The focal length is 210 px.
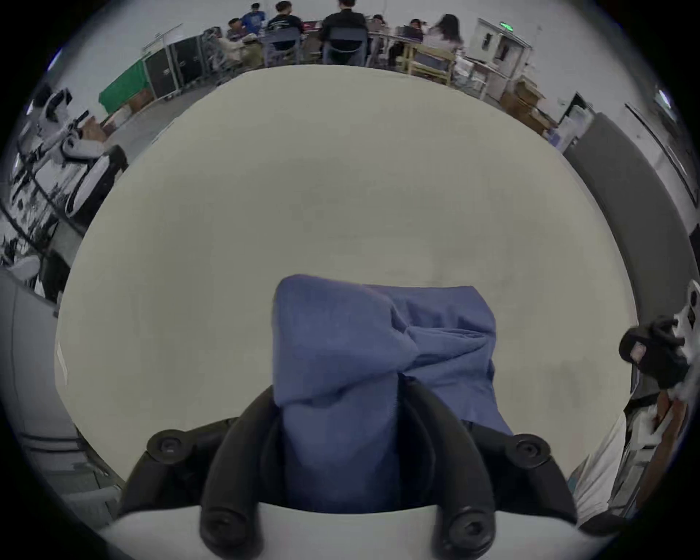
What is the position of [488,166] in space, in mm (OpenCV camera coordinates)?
(321, -267, 362)

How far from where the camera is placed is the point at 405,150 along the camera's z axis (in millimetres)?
348

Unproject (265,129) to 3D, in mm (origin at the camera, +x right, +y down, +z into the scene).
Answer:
(-189, -339, 358)

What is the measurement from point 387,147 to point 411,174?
8.2 centimetres

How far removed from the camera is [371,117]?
0.376 m

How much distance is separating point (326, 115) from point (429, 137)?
0.236 m

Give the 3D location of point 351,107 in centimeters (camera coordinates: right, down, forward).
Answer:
(0.3, -42.0, 38.5)

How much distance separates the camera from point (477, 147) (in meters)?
0.382

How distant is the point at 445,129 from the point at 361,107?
214mm

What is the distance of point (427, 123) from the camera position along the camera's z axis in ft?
1.274

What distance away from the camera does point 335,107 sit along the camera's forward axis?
0.382 m

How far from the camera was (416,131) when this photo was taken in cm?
37.1

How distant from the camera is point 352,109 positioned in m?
0.382

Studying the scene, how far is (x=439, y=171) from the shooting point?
0.336 m

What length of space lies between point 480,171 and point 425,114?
0.226m

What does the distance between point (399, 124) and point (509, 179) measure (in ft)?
0.951

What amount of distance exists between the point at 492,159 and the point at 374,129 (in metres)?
0.300

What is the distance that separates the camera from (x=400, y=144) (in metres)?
0.352
